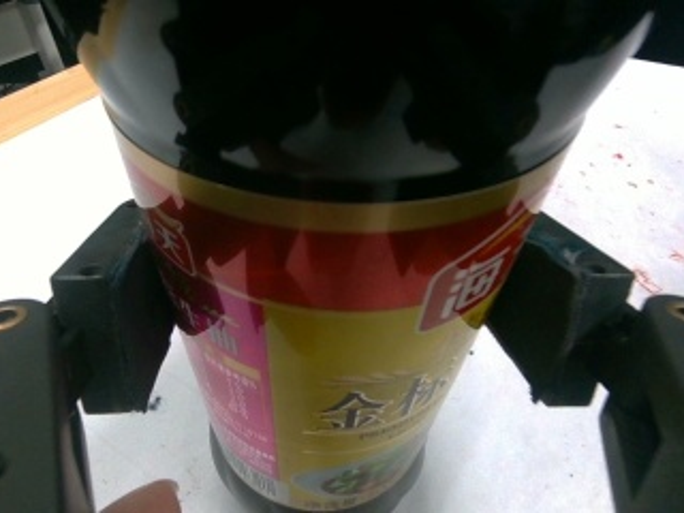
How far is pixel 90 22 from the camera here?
0.044 m

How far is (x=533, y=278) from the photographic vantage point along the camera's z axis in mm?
90

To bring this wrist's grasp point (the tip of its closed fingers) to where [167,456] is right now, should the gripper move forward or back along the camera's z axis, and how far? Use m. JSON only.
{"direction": "forward", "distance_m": 0.071}

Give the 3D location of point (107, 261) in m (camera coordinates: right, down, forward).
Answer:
(-0.039, 0.001, 0.074)

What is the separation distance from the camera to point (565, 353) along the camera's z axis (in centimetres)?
8.4

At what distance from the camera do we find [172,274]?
0.073 metres

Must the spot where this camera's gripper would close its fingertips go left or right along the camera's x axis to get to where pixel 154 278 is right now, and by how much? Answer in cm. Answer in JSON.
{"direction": "left", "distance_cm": 3.1}

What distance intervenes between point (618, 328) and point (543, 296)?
0.49 inches

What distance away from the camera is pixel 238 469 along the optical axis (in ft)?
0.404

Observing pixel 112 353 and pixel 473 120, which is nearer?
pixel 473 120

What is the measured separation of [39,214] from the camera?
0.272 meters

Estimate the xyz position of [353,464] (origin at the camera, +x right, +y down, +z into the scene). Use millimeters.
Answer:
(2, 46, 102)

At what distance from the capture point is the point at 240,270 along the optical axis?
6.2 centimetres

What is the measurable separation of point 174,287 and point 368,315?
0.034m

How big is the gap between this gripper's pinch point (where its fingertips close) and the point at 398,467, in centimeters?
6.3

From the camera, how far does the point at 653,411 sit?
0.221 feet

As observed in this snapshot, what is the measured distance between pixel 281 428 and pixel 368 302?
0.040 metres

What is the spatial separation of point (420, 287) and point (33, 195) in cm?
30.7

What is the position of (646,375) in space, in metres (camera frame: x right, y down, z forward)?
(0.044, 0.017, 0.071)

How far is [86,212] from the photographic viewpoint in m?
0.298

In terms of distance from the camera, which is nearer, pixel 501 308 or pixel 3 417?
pixel 3 417

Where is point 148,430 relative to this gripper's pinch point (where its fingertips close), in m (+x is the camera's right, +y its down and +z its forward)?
(-0.075, 0.077, 0.077)

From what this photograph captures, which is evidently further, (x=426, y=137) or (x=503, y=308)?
(x=503, y=308)

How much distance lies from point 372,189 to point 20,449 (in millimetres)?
49
